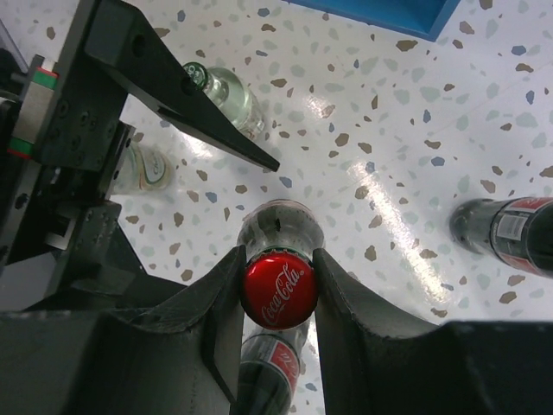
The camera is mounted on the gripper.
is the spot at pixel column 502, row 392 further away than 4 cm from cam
Nope

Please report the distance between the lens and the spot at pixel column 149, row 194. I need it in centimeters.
47.1 cm

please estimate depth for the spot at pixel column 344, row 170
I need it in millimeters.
431 mm

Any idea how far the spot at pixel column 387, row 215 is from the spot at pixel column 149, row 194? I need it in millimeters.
320 mm

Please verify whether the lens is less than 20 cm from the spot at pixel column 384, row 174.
Nope

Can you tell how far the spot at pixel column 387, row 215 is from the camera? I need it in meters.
0.424 m

